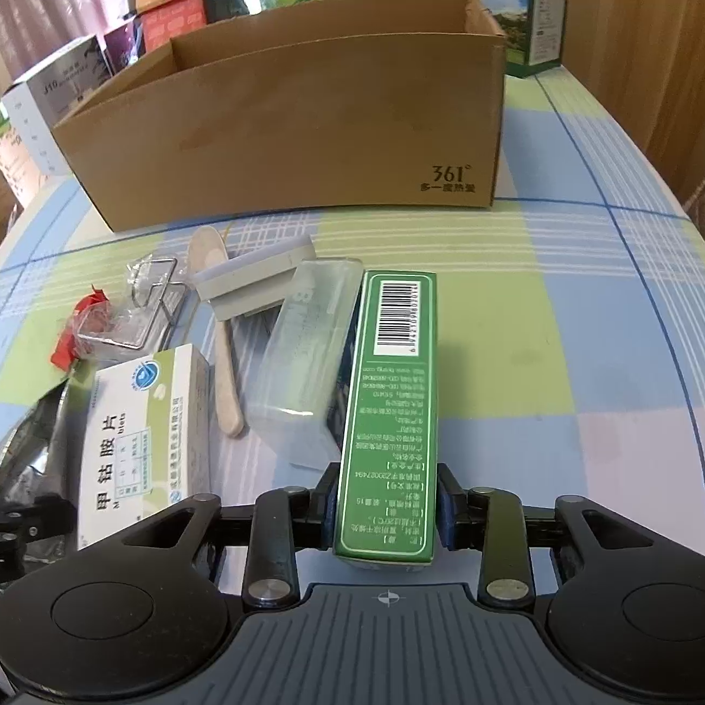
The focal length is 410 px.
Prompt: Does the cardboard box at (327, 101) lie closer to the camera than the green box at (387, 493), or farther from it?
Response: farther

Prompt: In this photo, which way must the green box at (387, 493) travel vertically to reach the cardboard box at (327, 101): up or down?
Response: up

Prompt: Would you say the green box at (387, 493) is narrower than 12 mm? (yes/no)
Response: no

